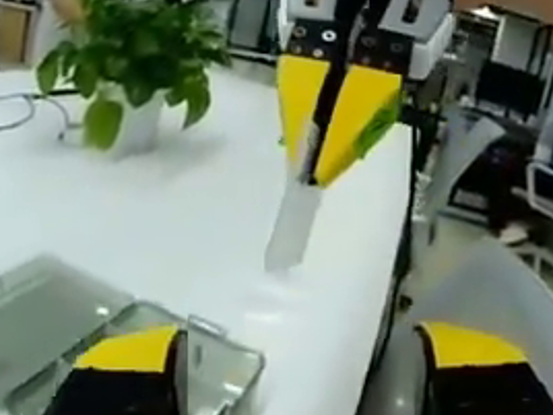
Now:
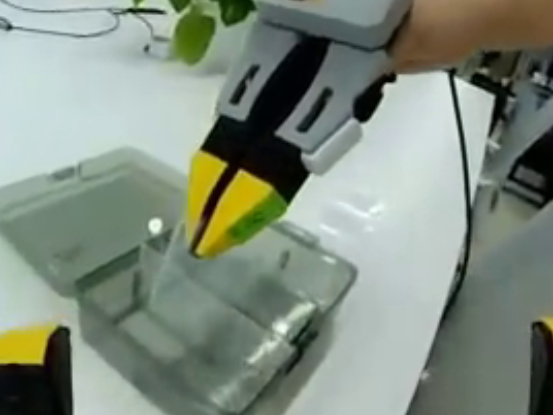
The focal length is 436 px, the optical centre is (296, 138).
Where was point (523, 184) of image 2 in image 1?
[464, 207]
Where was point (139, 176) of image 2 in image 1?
[57, 284]
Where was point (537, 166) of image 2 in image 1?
[475, 187]
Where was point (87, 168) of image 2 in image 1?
[8, 280]
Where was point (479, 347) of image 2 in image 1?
[402, 410]
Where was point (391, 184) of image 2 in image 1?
[308, 251]
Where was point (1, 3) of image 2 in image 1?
out of view
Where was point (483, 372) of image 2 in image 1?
out of view
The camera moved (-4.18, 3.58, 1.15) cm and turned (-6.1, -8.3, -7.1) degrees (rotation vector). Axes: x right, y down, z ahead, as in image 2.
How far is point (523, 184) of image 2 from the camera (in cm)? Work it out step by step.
Match in image 1: (464, 207)
Lens distortion: too large to triangulate
Estimated depth ≈ 274.5 cm
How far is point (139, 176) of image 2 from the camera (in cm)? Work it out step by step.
Match in image 1: (57, 284)
Lens distortion: too large to triangulate
Estimated depth ≈ 36.4 cm
